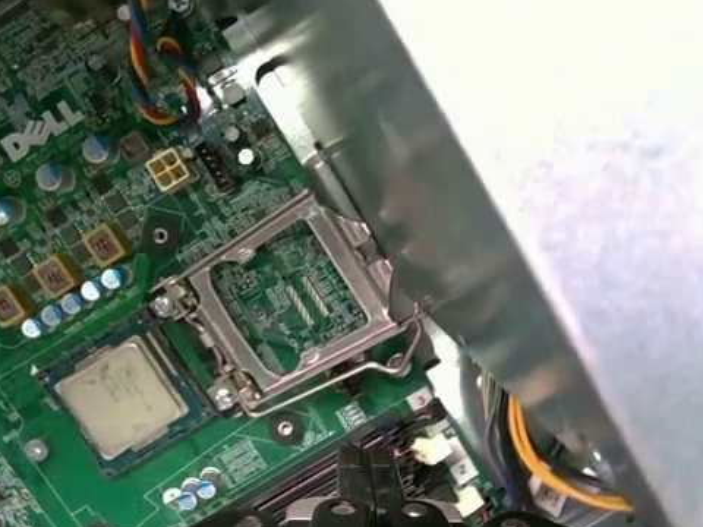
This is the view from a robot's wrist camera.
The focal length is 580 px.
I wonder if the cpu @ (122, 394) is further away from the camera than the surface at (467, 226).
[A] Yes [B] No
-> [A] Yes
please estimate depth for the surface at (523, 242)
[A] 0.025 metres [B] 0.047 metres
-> [B] 0.047 metres
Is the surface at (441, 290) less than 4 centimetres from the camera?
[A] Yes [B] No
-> [B] No
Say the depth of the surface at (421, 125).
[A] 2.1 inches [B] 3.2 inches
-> [A] 2.1 inches
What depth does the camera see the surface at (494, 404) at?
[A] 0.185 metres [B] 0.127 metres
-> [A] 0.185 metres
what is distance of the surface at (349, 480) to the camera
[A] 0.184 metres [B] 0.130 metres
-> [B] 0.130 metres
